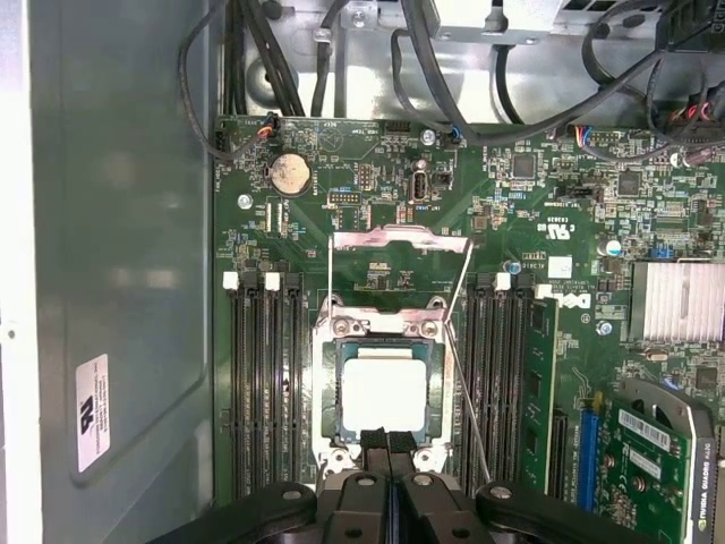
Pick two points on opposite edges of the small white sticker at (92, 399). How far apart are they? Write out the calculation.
Actual span ≈ 3.0 cm
Edge pixels: (92, 359), (92, 461)
Span in the image = 461 - 359 = 102 px
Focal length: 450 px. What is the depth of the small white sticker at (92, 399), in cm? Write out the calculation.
Distance from the camera = focal length * actual span / span in the image = 450 * 3.0 / 102 = 13.2 cm
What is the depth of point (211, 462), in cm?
24.4
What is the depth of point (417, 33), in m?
0.164
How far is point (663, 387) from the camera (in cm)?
20.1
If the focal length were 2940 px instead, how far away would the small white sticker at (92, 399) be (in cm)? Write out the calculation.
Distance from the camera = focal length * actual span / span in the image = 2940 * 3.0 / 102 = 86.5 cm
